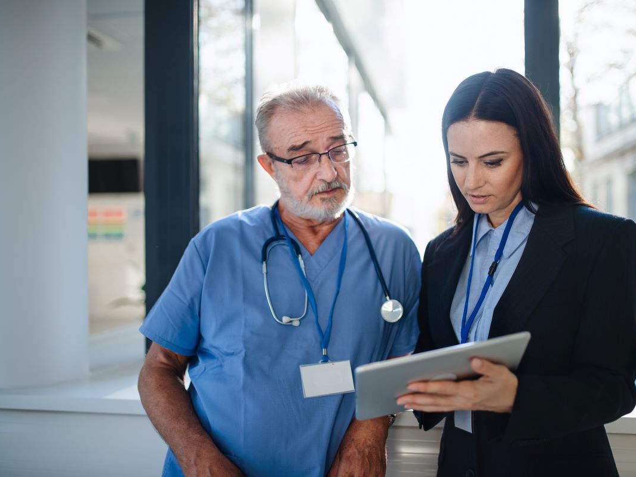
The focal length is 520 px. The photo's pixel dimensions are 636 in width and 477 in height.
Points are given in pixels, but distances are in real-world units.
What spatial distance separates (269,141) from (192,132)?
0.70 m

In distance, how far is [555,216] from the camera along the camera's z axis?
3.50 ft

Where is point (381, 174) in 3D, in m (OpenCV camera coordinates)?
(0.89, -0.90, 7.20)

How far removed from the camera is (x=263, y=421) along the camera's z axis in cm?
130

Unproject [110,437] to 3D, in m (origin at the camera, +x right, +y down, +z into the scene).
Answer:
(-0.70, 0.68, 1.78)

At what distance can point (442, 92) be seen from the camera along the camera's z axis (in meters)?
2.21

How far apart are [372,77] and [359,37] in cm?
167

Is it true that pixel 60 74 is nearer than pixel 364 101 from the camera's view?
Yes

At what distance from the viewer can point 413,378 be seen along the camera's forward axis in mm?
879

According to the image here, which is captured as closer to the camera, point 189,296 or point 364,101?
point 189,296

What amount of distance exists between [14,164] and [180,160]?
0.58 m

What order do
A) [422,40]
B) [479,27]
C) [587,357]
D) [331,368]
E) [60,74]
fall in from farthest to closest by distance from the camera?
[422,40] → [479,27] → [60,74] → [331,368] → [587,357]

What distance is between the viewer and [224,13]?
321 cm

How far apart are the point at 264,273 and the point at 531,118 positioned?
74 cm

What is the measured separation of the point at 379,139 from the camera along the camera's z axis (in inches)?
303

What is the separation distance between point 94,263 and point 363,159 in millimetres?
4215

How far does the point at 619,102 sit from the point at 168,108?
180cm

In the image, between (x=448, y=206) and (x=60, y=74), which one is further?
(x=60, y=74)

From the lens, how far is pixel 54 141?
1957mm

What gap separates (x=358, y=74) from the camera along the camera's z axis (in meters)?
6.20

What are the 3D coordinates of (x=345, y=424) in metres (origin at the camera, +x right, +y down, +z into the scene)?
(0.07, 0.48, 1.33)

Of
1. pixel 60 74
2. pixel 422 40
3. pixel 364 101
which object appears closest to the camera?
pixel 60 74

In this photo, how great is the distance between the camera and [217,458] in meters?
1.27
